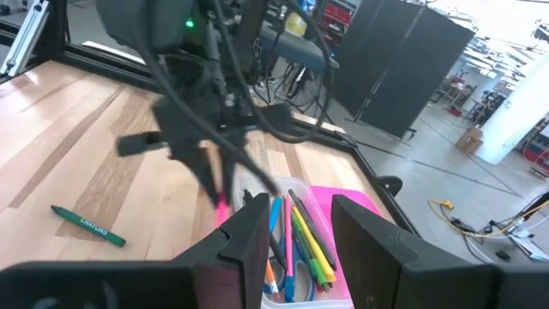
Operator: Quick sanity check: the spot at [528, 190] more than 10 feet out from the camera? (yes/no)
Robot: Yes.
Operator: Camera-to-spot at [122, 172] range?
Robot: 1.3 feet.
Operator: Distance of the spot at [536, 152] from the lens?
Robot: 16.3 feet.
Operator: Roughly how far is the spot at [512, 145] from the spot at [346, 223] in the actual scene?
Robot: 19.8 feet.
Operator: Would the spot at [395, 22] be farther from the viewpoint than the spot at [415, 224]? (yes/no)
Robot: Yes.
